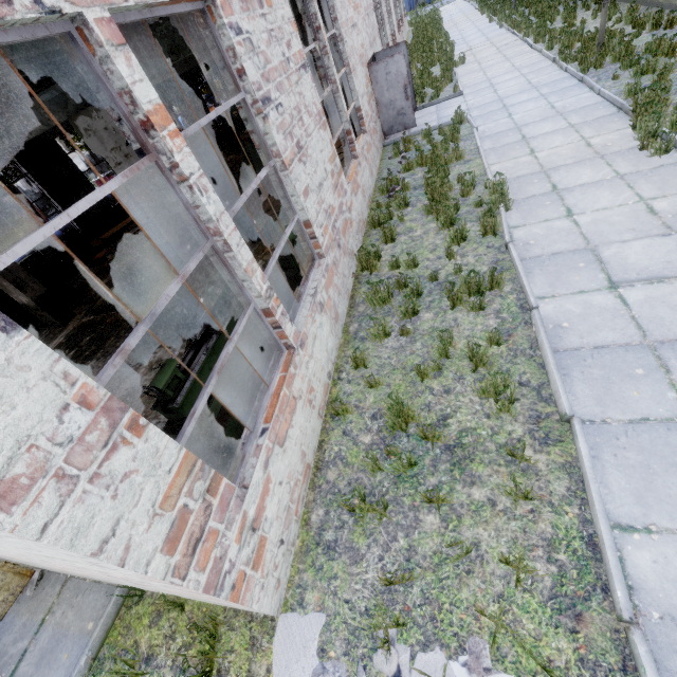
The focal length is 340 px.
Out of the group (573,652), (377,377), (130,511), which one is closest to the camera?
(130,511)

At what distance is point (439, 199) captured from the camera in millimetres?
6898

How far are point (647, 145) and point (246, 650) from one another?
992 cm

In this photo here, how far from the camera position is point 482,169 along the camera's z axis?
26.8 ft

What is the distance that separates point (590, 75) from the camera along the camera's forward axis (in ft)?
32.6

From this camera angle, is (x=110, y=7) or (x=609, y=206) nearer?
(x=110, y=7)

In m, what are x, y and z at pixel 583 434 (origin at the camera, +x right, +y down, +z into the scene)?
(2.40, 0.94, 3.32)

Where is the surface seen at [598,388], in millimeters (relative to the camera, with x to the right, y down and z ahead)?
(2848, 551, 3713)

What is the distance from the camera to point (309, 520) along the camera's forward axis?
12.4 ft

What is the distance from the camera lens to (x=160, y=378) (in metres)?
3.89

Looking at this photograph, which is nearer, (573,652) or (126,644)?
(573,652)

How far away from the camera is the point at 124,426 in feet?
6.68

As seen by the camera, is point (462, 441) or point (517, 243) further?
point (517, 243)

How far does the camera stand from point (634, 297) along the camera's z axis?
14.3 ft

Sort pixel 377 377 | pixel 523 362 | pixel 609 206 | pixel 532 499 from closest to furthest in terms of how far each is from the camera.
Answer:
pixel 532 499
pixel 523 362
pixel 377 377
pixel 609 206

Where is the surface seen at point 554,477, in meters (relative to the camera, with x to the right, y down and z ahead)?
(2.09, 1.35, 3.28)

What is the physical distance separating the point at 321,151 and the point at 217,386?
4298 millimetres

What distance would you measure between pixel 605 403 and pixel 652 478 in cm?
80

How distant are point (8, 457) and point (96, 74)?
2.45m

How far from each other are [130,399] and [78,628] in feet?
11.4

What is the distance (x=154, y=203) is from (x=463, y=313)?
19.6ft

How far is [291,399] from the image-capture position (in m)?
3.93

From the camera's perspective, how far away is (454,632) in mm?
2768
